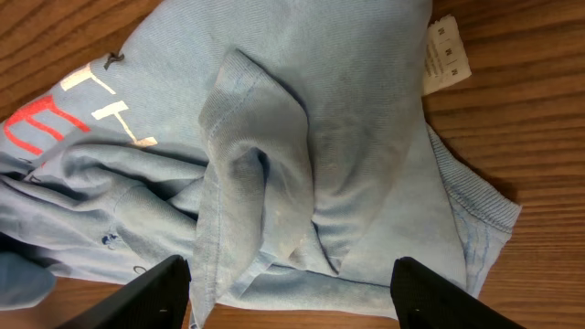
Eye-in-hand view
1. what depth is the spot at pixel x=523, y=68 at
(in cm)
Its depth is about 11.3cm.
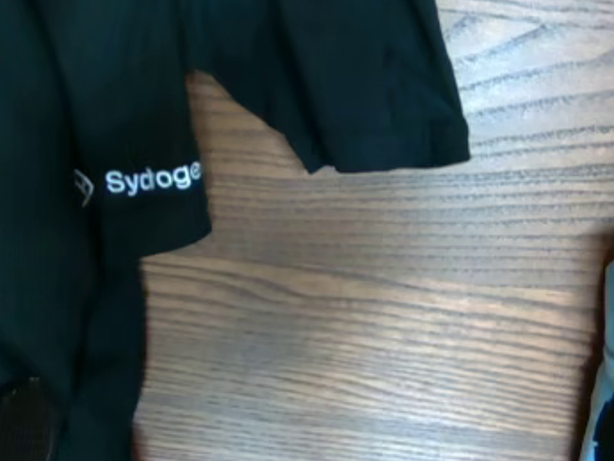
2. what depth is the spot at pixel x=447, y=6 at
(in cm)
Its depth is about 24.5cm.
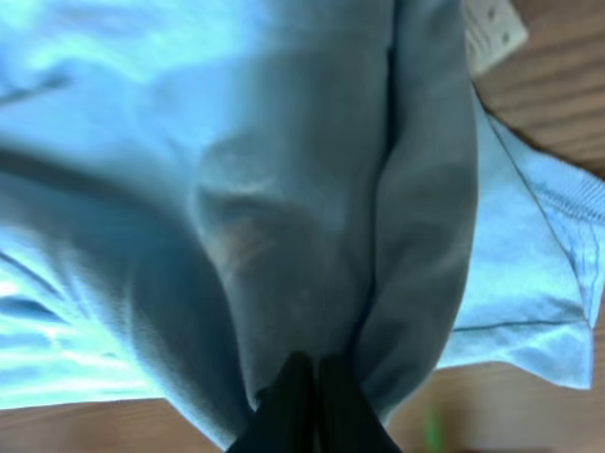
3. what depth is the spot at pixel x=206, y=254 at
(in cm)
Its depth is about 16.6cm.
